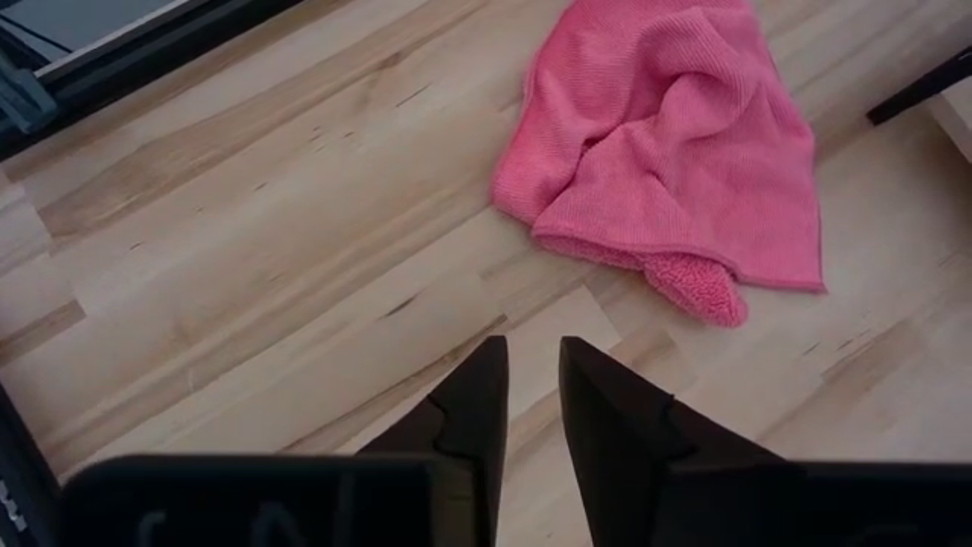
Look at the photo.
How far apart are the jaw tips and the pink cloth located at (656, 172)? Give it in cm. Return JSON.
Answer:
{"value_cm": 21.1}
